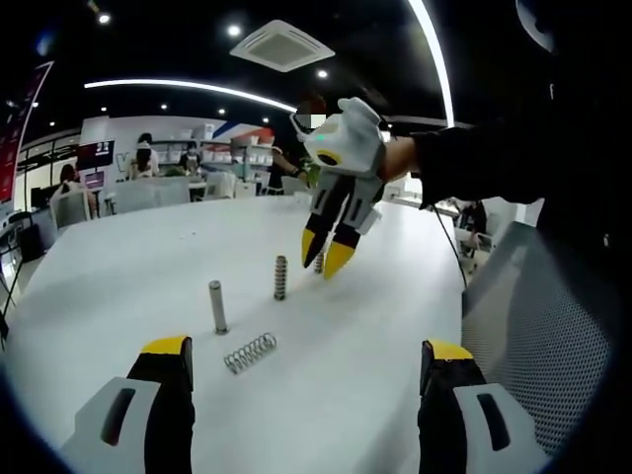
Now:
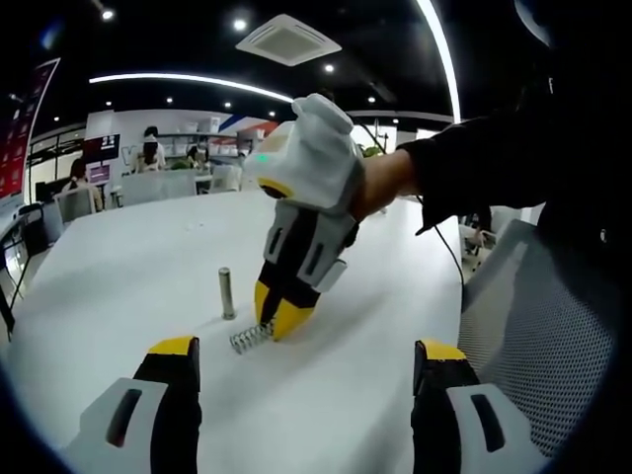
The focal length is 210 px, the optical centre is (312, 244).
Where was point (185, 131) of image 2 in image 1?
[179, 138]
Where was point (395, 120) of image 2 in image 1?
[389, 125]
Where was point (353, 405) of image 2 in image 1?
[357, 416]
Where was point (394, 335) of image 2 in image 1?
[396, 342]
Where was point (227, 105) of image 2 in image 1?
[221, 111]
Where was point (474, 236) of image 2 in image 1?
[469, 239]
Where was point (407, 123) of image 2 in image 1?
[400, 128]
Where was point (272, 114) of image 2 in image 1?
[265, 120]
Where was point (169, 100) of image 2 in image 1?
[163, 106]
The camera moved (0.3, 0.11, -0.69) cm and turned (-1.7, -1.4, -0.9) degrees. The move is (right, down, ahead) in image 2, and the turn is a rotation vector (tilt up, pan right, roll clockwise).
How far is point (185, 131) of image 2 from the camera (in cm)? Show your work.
In image 1: (179, 138)
Lens distortion: too large to triangulate
Depth ≈ 348.8 cm
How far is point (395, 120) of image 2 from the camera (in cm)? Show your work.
In image 1: (389, 125)
Lens distortion: too large to triangulate
Depth ≈ 412.1 cm
